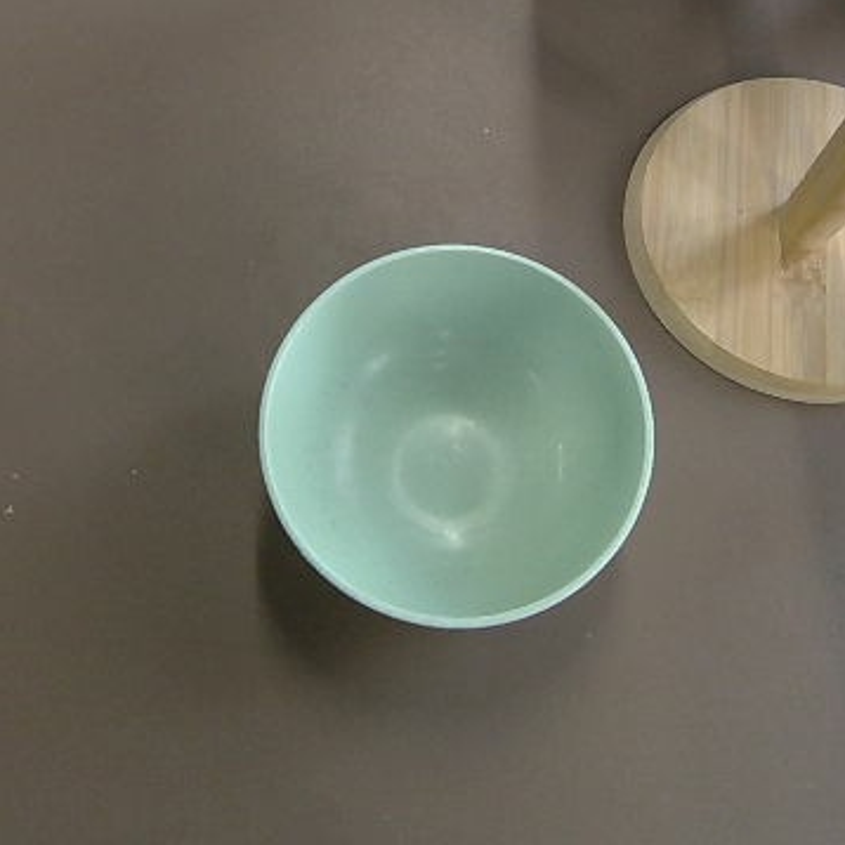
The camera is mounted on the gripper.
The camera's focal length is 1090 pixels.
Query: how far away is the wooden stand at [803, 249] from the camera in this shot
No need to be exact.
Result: 449 mm
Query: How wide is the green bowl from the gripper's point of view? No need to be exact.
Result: 133 mm
